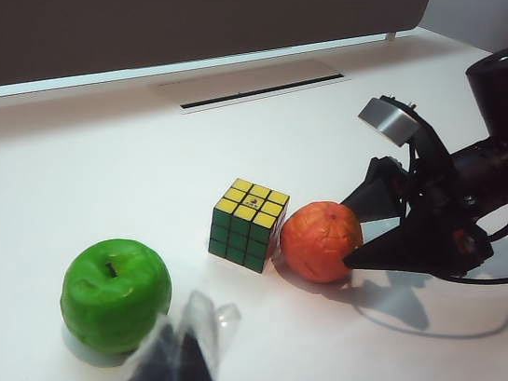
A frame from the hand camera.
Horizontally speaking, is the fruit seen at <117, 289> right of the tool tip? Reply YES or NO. NO.
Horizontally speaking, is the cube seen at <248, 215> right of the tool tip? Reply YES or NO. YES.
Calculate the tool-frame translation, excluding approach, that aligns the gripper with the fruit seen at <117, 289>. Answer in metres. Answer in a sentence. Aligning the claw with the fruit seen at <117, 289> in the tool frame takes 0.060 m to the left and 0.128 m down.
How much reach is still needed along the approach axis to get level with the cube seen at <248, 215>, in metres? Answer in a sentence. Ignoring sideways offset, the cube seen at <248, 215> is ahead of the fingertips along the tool axis by 0.250 m.
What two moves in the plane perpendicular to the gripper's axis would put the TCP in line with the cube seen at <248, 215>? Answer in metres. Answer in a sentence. The in-plane displacement from the gripper axis to the cube seen at <248, 215> amounts to 0.034 m to the right and 0.138 m down.
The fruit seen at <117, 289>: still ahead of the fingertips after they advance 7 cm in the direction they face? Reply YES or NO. YES.
